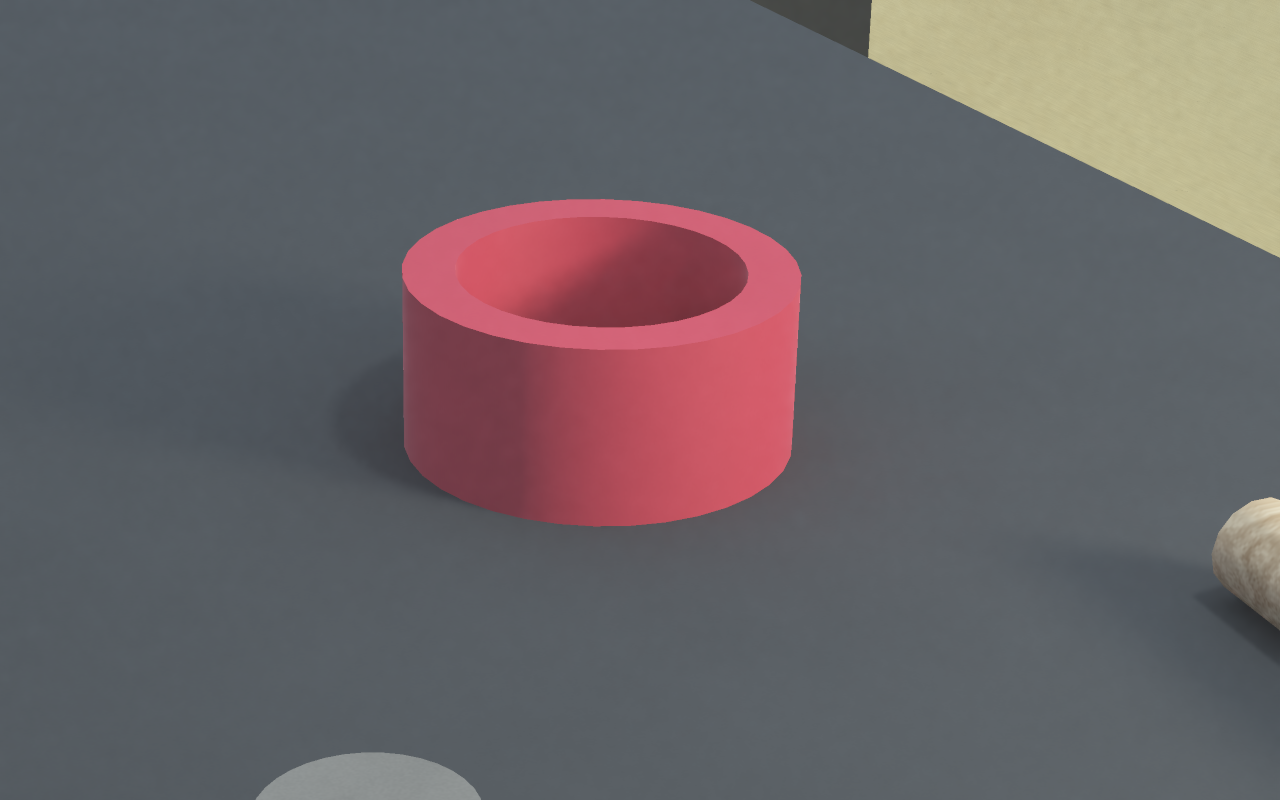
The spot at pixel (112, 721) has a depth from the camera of 0.587 m.
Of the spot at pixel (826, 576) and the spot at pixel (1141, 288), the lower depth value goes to the spot at pixel (826, 576).
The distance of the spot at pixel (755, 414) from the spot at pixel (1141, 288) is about 0.194 m.
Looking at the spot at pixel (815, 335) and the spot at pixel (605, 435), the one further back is the spot at pixel (815, 335).
